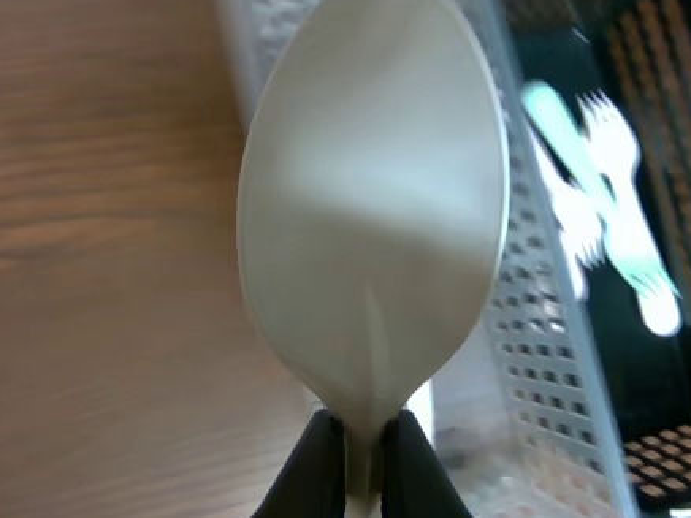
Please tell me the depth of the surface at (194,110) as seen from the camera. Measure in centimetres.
31.6 cm.
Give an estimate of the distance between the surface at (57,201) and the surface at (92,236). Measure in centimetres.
2.9 cm.
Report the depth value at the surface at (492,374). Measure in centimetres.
31.2 cm.
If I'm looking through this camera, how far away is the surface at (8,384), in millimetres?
286 mm.
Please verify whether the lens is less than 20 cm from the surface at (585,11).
No.
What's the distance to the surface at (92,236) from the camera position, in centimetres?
30.1 cm.
